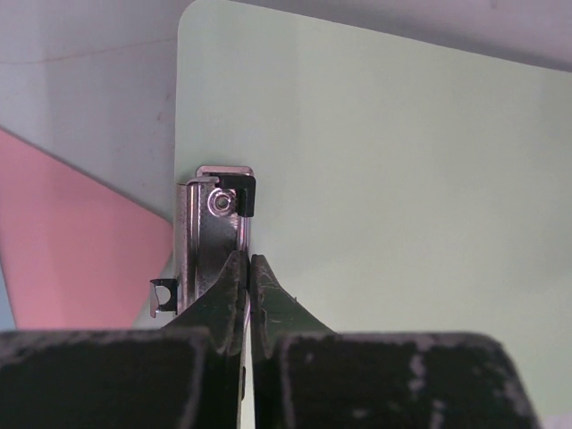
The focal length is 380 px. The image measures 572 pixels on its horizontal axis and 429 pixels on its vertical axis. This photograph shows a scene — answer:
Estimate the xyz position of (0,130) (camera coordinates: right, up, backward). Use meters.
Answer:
(-0.157, 0.046, -0.198)

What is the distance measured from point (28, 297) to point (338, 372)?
0.789 feet

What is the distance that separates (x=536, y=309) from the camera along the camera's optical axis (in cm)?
26.0

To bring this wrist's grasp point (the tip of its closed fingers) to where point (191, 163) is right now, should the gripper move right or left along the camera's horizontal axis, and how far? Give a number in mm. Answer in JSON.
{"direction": "left", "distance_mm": 27}

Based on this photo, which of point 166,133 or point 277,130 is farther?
point 166,133

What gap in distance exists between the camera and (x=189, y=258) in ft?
0.454

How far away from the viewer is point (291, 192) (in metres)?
0.185

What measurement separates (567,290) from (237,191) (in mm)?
243

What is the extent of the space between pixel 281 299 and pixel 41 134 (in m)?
0.186

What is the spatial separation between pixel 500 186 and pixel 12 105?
28.0 centimetres

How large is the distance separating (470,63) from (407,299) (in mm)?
133

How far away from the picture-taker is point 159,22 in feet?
0.681

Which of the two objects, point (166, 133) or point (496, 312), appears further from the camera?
point (496, 312)

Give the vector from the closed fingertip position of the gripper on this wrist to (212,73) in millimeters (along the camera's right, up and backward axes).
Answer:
(-18, 78, -13)

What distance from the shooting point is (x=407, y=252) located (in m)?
0.218

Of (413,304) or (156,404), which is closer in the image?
(156,404)

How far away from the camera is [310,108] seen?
0.595ft

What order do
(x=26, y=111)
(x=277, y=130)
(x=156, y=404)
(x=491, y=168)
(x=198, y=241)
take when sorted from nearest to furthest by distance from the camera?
(x=156, y=404) < (x=198, y=241) < (x=277, y=130) < (x=26, y=111) < (x=491, y=168)

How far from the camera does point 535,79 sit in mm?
229

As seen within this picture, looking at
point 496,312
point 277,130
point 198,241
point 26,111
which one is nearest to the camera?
point 198,241

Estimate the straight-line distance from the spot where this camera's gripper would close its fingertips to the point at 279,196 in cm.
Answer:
4.5

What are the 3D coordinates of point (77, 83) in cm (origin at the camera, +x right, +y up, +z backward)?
(-11.6, 7.3, -20.4)

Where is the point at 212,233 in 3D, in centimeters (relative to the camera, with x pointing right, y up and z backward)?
(-2.8, -0.7, -14.1)

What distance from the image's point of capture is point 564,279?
0.861 ft

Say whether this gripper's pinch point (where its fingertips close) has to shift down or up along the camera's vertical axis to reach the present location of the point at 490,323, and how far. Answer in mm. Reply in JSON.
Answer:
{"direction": "down", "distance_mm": 49}

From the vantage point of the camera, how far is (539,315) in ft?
0.857

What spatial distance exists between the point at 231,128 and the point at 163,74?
2.92 inches
